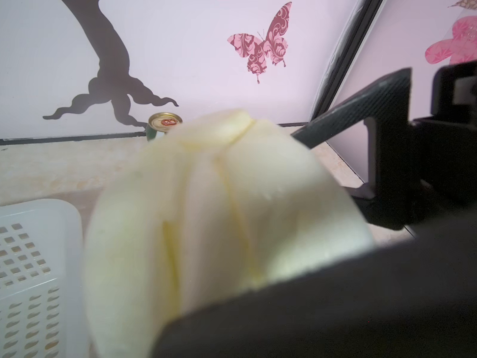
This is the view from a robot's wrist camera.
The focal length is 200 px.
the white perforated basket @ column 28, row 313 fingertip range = 0.313 m
